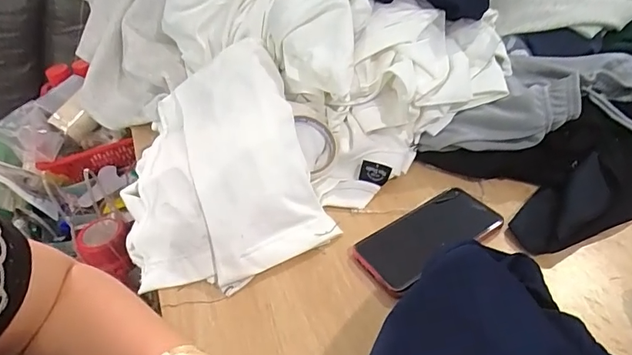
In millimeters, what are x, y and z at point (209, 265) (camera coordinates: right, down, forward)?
(-114, 95, 475)

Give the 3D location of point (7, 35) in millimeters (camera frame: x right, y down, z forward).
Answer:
(-1310, -603, 1859)

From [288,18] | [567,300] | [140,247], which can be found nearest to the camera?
[567,300]

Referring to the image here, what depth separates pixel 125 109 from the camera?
0.766 m

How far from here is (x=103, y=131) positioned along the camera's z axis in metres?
1.103

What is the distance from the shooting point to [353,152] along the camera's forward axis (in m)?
0.554

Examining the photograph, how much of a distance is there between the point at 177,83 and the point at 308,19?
0.834 feet

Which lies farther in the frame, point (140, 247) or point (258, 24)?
point (258, 24)

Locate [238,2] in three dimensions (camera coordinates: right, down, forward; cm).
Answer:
(-11.3, -25.6, 63.6)

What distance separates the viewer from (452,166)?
563mm

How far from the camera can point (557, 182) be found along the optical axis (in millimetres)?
528

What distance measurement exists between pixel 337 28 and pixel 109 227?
1.784 ft

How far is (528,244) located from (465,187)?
0.326ft

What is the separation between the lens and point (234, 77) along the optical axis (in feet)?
1.933

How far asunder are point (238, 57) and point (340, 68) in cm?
17.3

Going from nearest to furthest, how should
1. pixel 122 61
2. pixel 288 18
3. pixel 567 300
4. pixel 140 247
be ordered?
pixel 567 300 < pixel 140 247 < pixel 288 18 < pixel 122 61

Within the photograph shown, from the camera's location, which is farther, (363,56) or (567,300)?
(363,56)

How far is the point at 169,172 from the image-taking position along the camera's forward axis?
0.514m

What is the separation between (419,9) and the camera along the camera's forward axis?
0.568m

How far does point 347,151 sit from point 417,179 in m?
0.099

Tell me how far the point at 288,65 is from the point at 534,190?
354 millimetres

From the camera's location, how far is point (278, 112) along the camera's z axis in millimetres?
530

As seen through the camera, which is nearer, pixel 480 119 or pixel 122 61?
pixel 480 119
